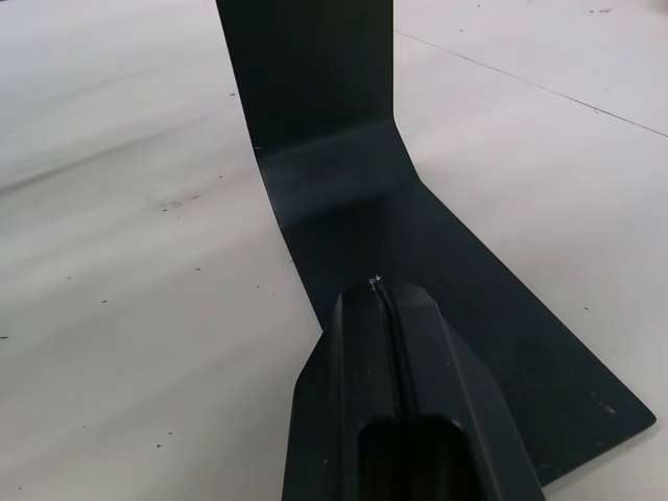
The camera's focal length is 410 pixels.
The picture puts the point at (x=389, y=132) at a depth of 14.2 centimetres.
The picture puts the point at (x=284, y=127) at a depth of 12.7 centimetres.
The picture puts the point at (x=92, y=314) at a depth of 11.4 centimetres.
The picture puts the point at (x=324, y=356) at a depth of 6.9 centimetres.
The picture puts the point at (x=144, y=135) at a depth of 18.3 centimetres.
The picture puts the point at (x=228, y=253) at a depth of 12.5 centimetres.
